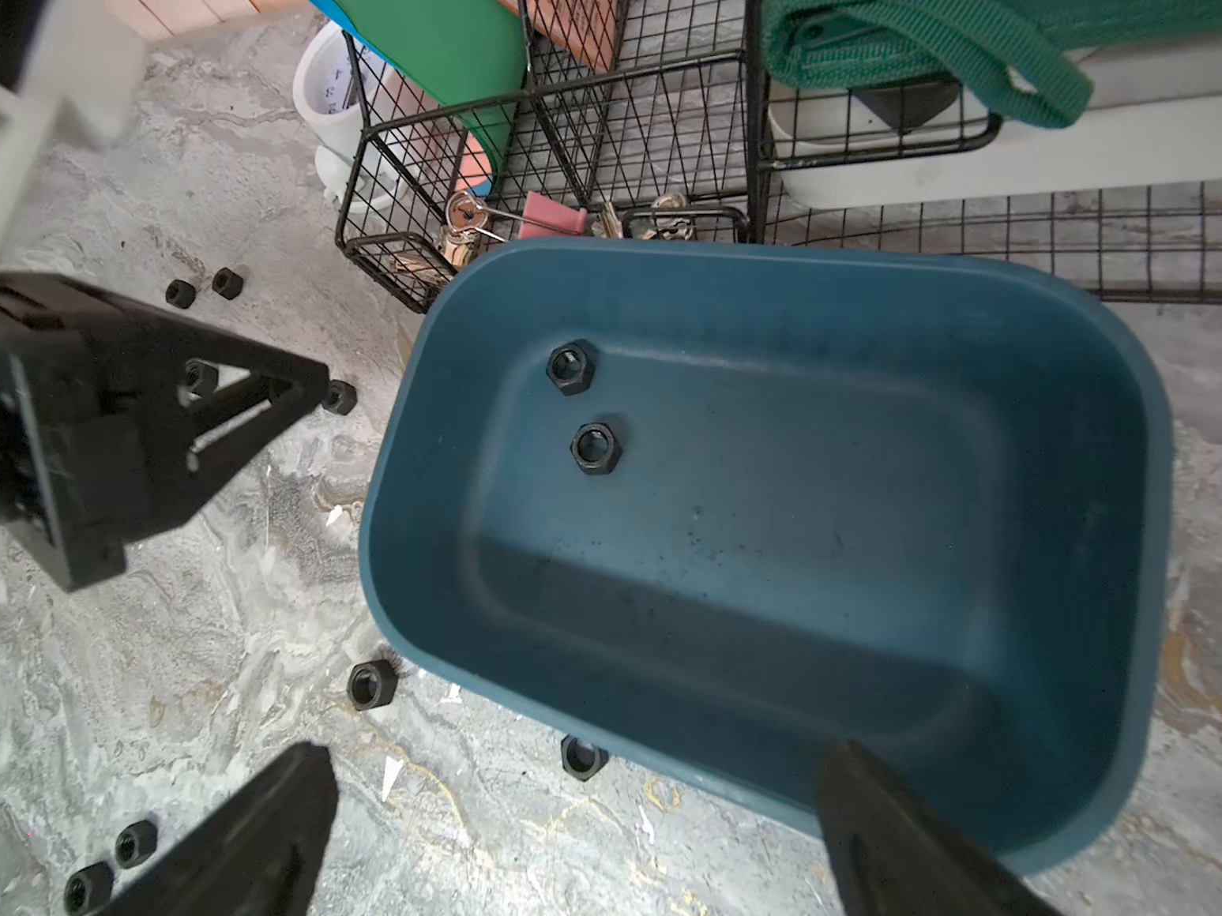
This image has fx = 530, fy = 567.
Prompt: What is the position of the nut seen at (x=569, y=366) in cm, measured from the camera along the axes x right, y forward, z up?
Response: (-0.6, 27.1, 4.8)

